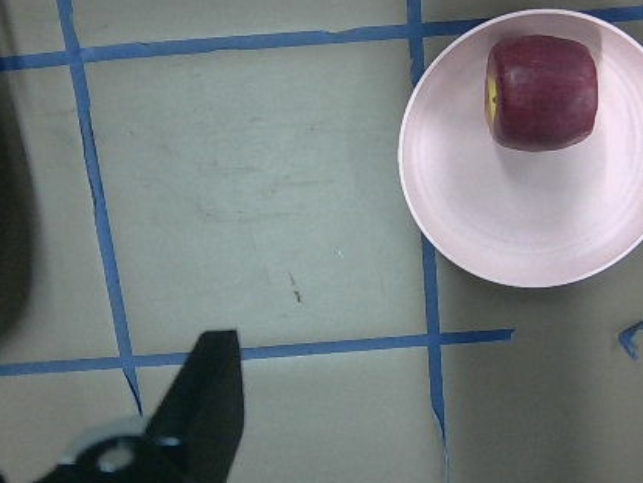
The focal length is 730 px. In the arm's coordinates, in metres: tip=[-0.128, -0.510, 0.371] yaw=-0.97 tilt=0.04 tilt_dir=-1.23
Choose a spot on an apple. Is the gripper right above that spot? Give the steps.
Apple: pixel (541, 92)
Going straight down, the gripper lands at: (416, 117)
Error right in the image: about 0.074 m
Error up in the image: about 0.022 m
Image right, in the arm's axes = (cos(yaw), sin(yaw)) = (cos(-0.97), sin(-0.97)) = (0.565, -0.825)
Image up, in the arm's axes = (-sin(yaw), cos(yaw)) = (0.825, 0.565)
Move = error right * image right + error up * image up = 0.074 * (0.565, -0.825) + 0.022 * (0.825, 0.565) = (0.060, -0.049) m
Target = tip + move = (-0.128, -0.510) + (0.060, -0.049) = (-0.068, -0.559) m
Distance to move = sqrt(0.060^2 + (-0.049)^2) = 0.077 m
Lined up (within 0.02 m)? 0.077 >= 0.02, so no
